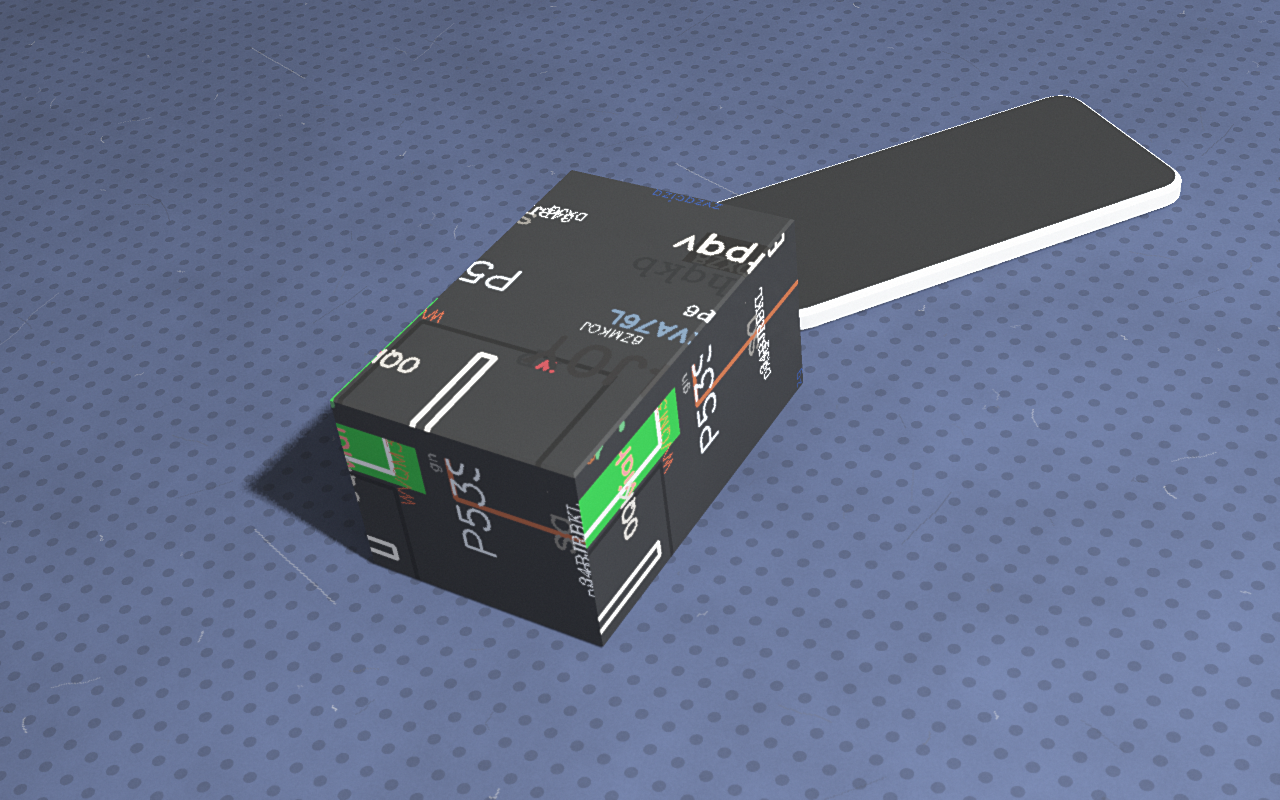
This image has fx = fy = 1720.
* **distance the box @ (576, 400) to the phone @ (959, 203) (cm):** 20
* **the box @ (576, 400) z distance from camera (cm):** 43
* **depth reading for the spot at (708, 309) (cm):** 46
